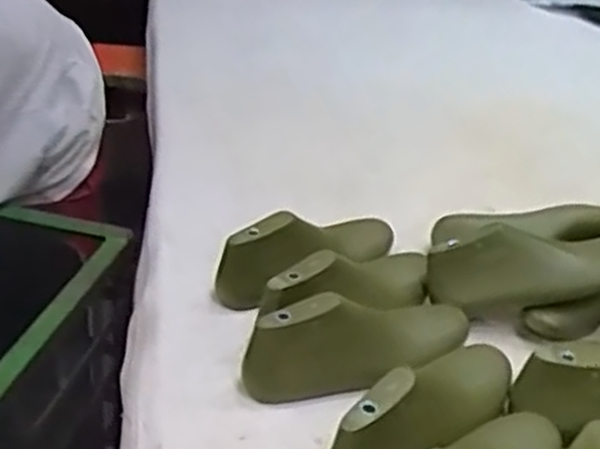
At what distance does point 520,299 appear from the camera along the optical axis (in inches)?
35.73

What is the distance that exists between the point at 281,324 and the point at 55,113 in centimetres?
51.1

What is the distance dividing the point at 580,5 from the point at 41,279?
5.561 feet

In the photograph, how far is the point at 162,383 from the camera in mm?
774

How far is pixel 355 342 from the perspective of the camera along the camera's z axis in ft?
2.580

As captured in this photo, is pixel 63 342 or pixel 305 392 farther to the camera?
pixel 63 342

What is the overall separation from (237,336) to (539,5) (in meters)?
1.624

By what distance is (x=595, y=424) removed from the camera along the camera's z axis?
2.419ft

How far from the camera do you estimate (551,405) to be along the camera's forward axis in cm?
76.6

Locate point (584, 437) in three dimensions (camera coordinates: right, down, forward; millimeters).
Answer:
(259, 194, 725)

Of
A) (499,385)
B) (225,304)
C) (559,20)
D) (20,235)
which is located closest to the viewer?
(499,385)

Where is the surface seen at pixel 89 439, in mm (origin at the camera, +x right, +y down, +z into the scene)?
(-299, 306, 1126)

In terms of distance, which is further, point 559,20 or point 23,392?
point 559,20

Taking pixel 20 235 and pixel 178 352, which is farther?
pixel 20 235

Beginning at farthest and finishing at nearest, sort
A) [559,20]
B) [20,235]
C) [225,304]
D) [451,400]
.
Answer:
1. [559,20]
2. [20,235]
3. [225,304]
4. [451,400]

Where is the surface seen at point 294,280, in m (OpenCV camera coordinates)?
(-0.006, 0.058, 0.819)

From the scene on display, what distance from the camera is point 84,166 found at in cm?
113.5

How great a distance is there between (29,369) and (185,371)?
0.175 metres

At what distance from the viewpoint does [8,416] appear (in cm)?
79.0

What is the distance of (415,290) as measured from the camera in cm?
93.5

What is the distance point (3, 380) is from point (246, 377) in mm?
250

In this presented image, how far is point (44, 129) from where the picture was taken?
1075 mm

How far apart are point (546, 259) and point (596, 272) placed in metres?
0.057
